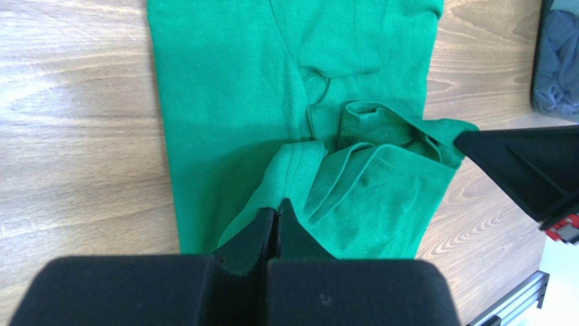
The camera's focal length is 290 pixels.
For this image, determine the depth of the point at (422, 285). Round it.
3 centimetres
please estimate depth for the point at (101, 179)
Round it.
17 centimetres
For this photo, is the point at (348, 62) or the point at (78, 303) closer to the camera?
the point at (78, 303)
Estimate how far the point at (101, 179) lies from the point at (422, 285) in the physical scene. Round it.
18 centimetres
What distance separates the point at (197, 155) from the camera? Round it.
18 centimetres
What is the depth value of the point at (121, 107)? Round it.
16 centimetres
